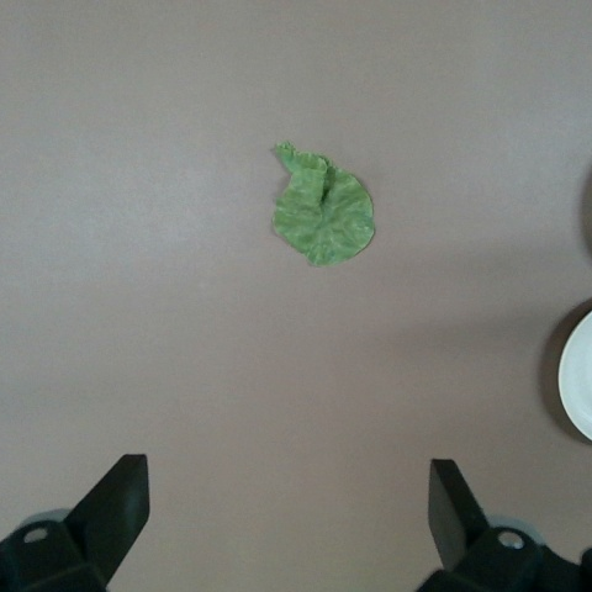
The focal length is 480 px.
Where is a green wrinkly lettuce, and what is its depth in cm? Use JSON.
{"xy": [322, 218], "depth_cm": 54.3}
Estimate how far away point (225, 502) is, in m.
0.605
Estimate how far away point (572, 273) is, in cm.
55.6
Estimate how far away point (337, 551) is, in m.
0.614
